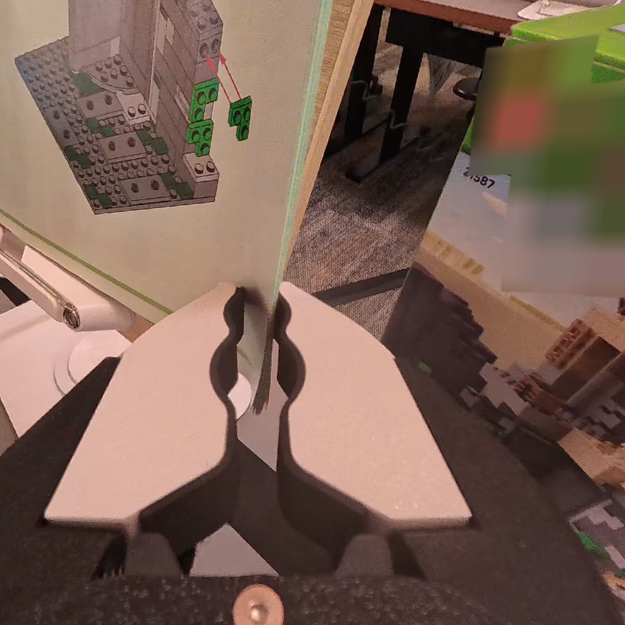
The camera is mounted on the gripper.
The actual distance between the lego box at (573, 439) and the spot at (298, 563) is close to 18.1 centimetres.
From the viewpoint of this photo, the lego box at (573, 439) is 18.4 centimetres away.
The distance between the camera and the spot at (239, 561) comes out to 26.9 centimetres.
The photo places the spot at (219, 494) at a depth of 6.9 centimetres.
Seen from the camera, the spot at (480, 532) lies at a depth of 6.6 centimetres.
